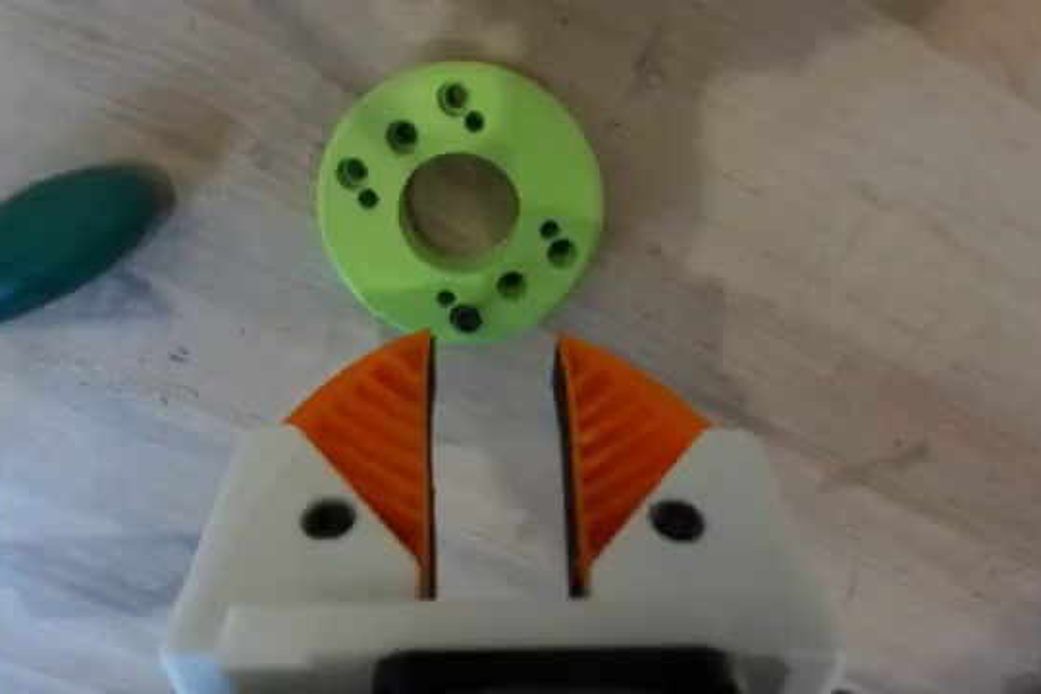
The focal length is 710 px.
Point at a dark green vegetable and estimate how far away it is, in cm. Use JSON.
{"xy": [47, 243], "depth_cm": 21.6}
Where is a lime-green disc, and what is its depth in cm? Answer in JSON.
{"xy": [459, 199], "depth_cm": 23.2}
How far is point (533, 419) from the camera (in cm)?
26.7
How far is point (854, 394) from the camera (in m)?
0.260
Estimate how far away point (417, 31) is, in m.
0.215
